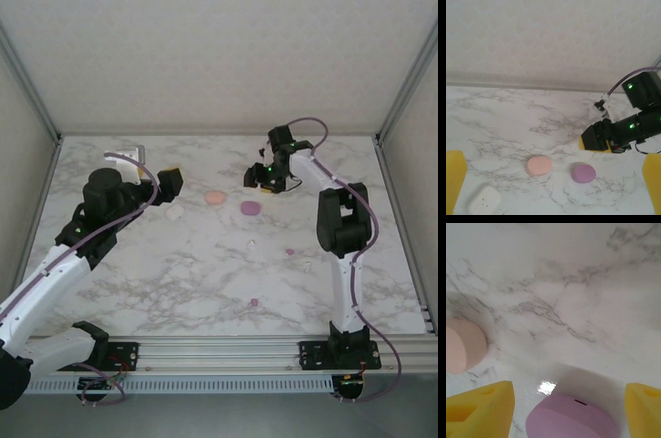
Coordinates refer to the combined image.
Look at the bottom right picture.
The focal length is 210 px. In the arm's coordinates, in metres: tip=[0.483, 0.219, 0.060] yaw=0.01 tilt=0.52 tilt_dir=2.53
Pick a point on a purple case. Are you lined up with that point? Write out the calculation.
Purple case: pixel (571, 420)
Spot straight below the gripper: (600, 356)
Gap right in the image ~ -0.009 m
Gap up in the image ~ -0.033 m
Image right, in the arm's axes = (cos(yaw), sin(yaw)) = (cos(0.01), sin(0.01)) = (1.000, 0.010)
Image up, in the arm's axes = (-sin(yaw), cos(yaw)) = (-0.010, 1.000)
Move = gap right * image right + gap up * image up = -0.009 * (1.000, 0.010) + (-0.033) * (-0.010, 1.000) = (-0.009, -0.033) m
New position = tip + move = (0.483, 0.219) + (-0.009, -0.033) = (0.474, 0.186) m
Length of the move = sqrt((-0.009)**2 + (-0.033)**2) = 0.034 m
Lined up (within 0.02 m)? 0.034 >= 0.02, so no
